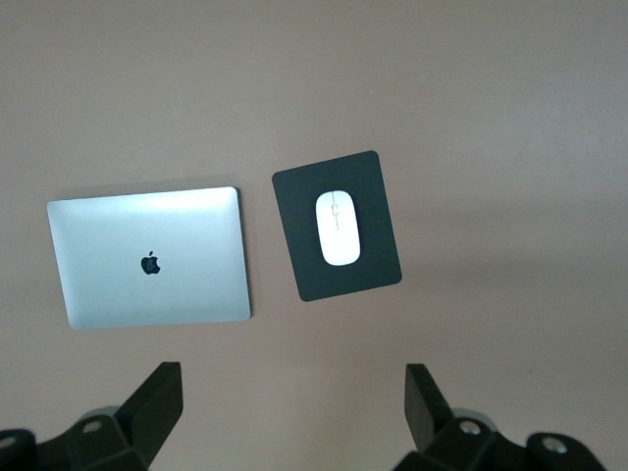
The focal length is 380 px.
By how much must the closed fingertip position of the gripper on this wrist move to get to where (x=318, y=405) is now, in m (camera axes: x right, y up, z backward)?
(0.012, -0.216, -0.472)

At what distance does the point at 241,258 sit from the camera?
0.59 metres

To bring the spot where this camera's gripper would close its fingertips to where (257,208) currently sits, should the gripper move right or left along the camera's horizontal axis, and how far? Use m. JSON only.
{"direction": "left", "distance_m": 0.082}

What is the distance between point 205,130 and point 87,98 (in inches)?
7.34

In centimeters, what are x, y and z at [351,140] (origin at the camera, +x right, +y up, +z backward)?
(5.2, 14.8, -56.8)

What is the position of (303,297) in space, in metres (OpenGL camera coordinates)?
(-0.021, -0.093, -0.608)

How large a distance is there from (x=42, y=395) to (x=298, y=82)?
2.227 feet

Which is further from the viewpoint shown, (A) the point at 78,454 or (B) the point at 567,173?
(B) the point at 567,173

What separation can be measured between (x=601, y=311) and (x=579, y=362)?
90 millimetres

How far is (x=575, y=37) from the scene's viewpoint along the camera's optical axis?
535 millimetres

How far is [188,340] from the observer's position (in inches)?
24.66

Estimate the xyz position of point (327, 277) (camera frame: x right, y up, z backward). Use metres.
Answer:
(0.016, -0.059, -0.600)

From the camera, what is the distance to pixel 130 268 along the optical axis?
1.978 feet

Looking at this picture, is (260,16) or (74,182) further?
(74,182)

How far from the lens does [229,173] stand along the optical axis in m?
0.58

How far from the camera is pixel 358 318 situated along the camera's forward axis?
0.61 meters

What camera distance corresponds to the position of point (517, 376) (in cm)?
61.5

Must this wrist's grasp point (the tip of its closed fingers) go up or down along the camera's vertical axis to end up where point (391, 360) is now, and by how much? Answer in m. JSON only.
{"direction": "down", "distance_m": 0.135}

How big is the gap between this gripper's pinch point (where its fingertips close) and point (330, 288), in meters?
0.44

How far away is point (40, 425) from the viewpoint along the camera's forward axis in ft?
2.17

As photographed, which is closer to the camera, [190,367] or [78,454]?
[78,454]

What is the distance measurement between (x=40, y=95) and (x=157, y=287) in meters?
0.34

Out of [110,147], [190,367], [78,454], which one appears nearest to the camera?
[78,454]

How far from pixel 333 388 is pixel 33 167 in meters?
0.59

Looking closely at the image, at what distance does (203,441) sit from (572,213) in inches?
27.81

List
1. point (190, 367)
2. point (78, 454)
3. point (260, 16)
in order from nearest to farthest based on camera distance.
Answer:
point (78, 454)
point (260, 16)
point (190, 367)

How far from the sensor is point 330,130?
1.860 ft
